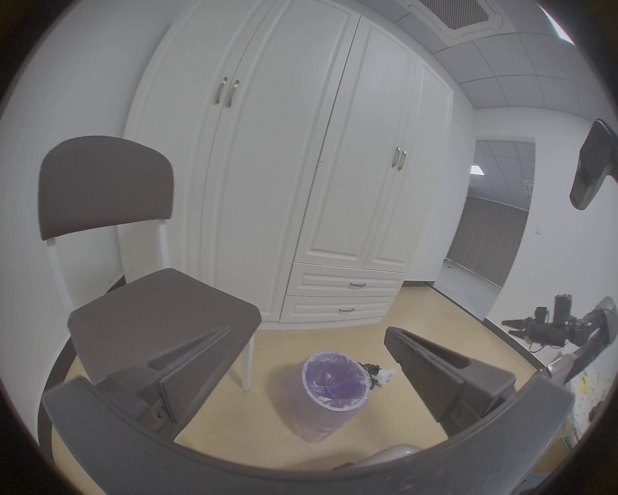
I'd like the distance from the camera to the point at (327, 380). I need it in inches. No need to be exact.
20 in
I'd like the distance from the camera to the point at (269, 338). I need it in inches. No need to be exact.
32 in
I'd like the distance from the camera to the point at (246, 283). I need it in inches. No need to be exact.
28 in
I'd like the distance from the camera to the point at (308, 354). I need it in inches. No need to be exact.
31 in
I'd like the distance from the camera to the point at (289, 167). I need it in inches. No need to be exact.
23 in
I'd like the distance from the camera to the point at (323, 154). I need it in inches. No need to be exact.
24 in
